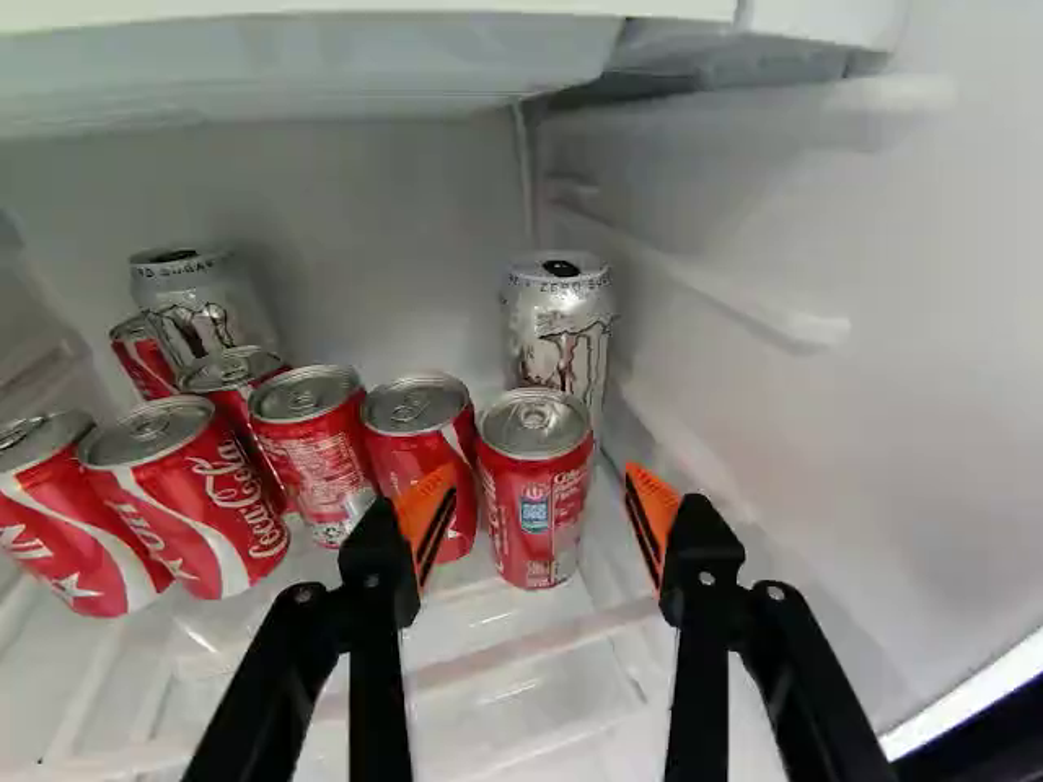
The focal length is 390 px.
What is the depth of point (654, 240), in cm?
19.5
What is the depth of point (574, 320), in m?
0.199
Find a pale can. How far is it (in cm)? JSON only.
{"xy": [558, 334], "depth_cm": 20.1}
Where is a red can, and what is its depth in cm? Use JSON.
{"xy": [535, 497], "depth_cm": 17.5}
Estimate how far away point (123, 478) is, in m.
0.161
